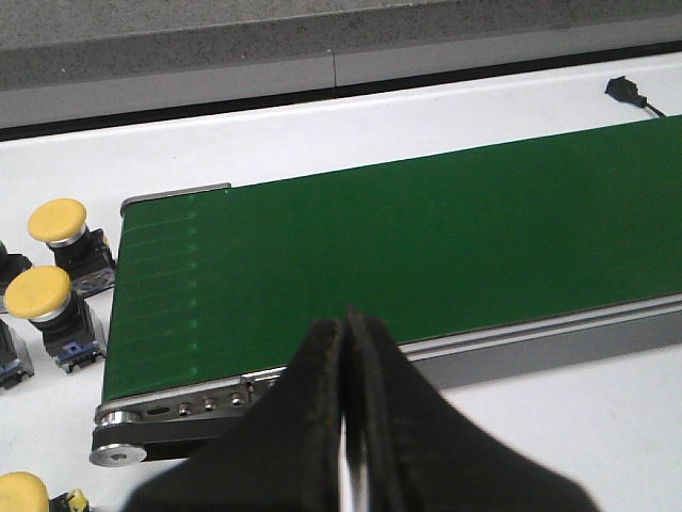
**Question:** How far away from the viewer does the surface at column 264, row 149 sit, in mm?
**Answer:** 516mm

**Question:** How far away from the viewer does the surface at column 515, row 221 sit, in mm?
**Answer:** 353mm

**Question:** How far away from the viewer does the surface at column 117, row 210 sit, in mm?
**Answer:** 468mm

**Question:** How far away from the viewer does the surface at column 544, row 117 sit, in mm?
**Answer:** 532mm

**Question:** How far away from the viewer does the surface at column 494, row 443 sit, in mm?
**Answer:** 69mm

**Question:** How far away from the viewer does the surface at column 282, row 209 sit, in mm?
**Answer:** 368mm

